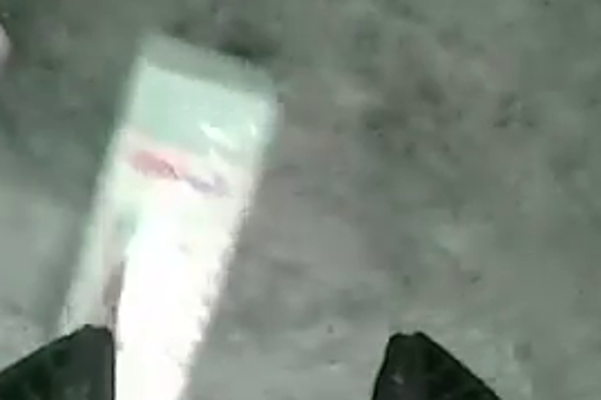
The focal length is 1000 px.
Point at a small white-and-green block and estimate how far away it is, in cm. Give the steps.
Location: (168, 249)
Endpoints: (79, 253), (218, 295)
Size in the image = √((218 - 79)² + (295 - 253)²) = 145 px
Physical size ≈ 2.0 cm
Depth = focal length × physical size / size in the image = 1000 × 2.0 / 145 = 13.8 cm
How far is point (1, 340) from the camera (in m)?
0.148
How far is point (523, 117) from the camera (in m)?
0.129
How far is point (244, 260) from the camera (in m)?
0.140
